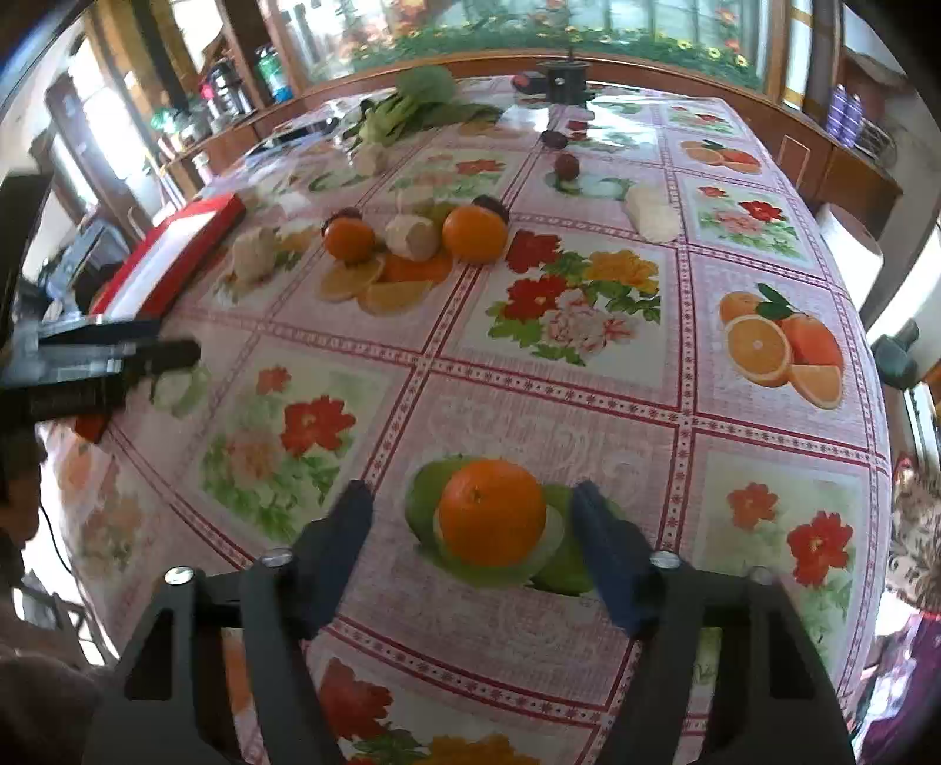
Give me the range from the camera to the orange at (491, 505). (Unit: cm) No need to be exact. About 11 cm from the camera.
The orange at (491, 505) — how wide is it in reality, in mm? 35 mm
